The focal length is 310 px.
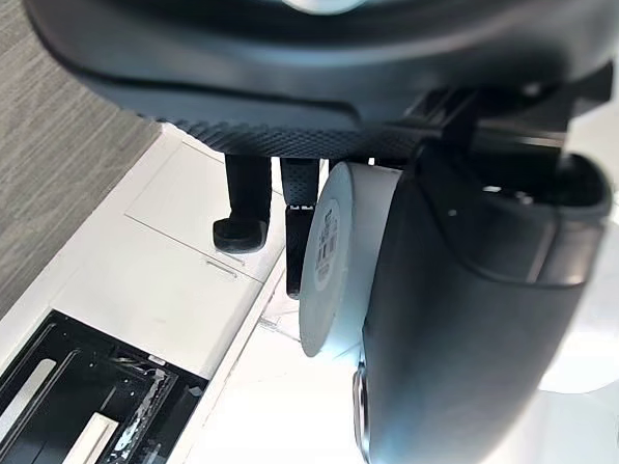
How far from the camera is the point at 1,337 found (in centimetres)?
109.4

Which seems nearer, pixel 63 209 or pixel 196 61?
pixel 196 61

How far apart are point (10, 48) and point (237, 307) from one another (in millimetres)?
978

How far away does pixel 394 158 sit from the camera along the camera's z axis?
99 mm

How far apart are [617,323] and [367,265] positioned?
0.072 meters

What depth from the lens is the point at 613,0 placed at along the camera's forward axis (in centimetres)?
3.6

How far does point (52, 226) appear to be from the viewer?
3.757 ft

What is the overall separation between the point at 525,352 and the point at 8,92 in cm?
113.7

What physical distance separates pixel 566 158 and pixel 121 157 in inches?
60.32

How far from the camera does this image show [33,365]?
1.079m

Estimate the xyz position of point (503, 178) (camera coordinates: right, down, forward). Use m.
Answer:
(0.030, -0.008, 0.047)

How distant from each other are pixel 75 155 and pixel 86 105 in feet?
0.556

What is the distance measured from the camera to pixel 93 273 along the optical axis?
1.226 meters

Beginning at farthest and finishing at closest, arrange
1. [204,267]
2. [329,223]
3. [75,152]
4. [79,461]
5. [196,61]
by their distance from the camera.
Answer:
1. [204,267]
2. [75,152]
3. [79,461]
4. [329,223]
5. [196,61]

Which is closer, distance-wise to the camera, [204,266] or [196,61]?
[196,61]

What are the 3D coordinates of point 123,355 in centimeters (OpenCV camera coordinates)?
(-66.5, 44.5, 113.8)

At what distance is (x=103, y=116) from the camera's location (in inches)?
44.72

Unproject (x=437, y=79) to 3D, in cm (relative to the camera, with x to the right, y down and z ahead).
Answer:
(1.8, -2.2, 4.4)

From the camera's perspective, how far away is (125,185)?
4.532ft

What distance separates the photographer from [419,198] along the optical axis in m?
0.051

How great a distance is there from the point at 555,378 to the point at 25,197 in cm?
130.5

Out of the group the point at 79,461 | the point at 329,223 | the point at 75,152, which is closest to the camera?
the point at 329,223

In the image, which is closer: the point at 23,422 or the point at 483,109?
the point at 483,109
